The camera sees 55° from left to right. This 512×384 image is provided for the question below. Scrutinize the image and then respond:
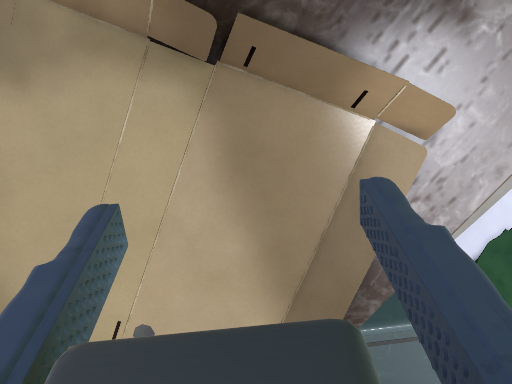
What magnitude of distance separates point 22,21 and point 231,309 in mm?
256

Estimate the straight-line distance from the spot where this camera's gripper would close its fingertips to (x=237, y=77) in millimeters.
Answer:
183

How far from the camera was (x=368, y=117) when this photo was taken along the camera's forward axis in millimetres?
347

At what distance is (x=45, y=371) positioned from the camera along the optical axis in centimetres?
10.1

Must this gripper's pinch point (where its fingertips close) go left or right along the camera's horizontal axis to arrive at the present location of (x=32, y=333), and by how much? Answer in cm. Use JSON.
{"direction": "left", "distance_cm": 4.2}

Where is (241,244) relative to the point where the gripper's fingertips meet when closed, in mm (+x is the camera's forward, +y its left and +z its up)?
(208, 6, -33)

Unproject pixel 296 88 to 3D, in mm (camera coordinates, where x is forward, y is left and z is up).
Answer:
(335, -28, 71)

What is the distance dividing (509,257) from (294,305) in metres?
1.03

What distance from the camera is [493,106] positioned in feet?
1.15

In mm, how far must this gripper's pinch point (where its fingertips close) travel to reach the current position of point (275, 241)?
212

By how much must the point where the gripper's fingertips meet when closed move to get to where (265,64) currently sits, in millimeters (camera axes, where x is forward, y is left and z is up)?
(152, -11, 91)

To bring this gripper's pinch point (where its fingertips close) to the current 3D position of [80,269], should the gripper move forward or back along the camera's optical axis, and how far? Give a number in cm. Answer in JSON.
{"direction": "back", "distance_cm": 4.2}

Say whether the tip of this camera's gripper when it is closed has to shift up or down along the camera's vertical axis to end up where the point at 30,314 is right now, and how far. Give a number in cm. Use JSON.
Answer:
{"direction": "down", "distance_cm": 2.0}

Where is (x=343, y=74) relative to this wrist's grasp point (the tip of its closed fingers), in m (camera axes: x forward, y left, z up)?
(0.147, -0.061, 0.083)

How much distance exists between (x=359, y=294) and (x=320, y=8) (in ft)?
0.73

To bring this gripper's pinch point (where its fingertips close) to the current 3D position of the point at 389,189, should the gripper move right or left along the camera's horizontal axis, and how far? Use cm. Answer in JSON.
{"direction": "right", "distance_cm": 4.7}

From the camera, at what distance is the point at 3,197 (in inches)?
13.90

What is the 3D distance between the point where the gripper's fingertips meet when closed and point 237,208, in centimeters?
19.7

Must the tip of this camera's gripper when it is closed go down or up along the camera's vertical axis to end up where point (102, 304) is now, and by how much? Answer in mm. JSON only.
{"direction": "down", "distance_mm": 25}

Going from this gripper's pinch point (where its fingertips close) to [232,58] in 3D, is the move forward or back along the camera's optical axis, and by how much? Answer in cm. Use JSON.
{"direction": "forward", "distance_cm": 15.3}
